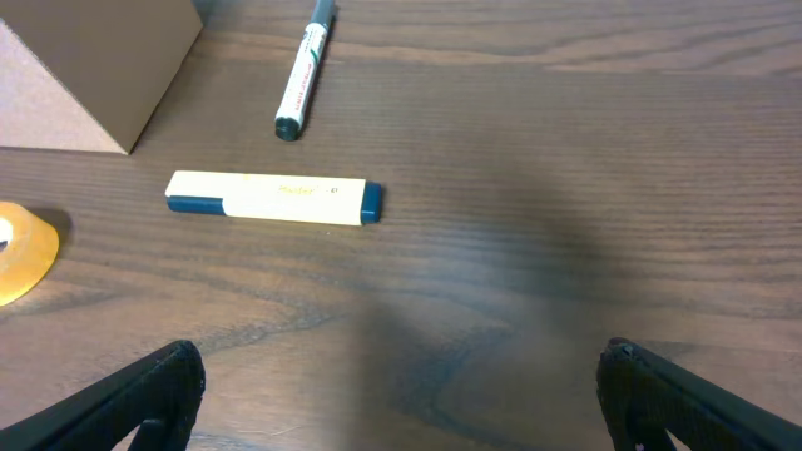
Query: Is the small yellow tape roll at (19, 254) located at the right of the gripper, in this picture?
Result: nope
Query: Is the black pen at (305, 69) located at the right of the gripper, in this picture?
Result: nope
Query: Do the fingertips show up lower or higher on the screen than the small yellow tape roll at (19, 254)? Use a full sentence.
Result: In the image, the fingertips appear lower than the small yellow tape roll at (19, 254).
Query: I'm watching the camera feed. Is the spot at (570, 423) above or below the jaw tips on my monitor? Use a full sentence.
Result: The spot at (570, 423) appears below the jaw tips in the picture.
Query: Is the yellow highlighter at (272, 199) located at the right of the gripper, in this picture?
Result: nope
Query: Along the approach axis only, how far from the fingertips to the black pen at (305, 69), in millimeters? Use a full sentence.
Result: In the pointing direction, the distance still to close between the jaws and the black pen at (305, 69) is 213 millimeters.
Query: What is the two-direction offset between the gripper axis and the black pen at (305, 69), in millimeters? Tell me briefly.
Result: Move the gripper 62 millimeters left and 53 millimeters up.
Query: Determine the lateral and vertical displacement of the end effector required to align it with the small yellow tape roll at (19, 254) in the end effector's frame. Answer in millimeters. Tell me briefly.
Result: You'd move 191 millimeters left and 27 millimeters down.
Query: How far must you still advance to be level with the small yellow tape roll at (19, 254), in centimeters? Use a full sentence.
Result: Measured along the approach axis, the fingertips are short of the small yellow tape roll at (19, 254) by 10.5 centimeters.
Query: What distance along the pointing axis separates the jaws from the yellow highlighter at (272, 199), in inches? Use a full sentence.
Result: The yellow highlighter at (272, 199) lies ahead of the gripper tips, along the gripper axis, by 5.0 inches.
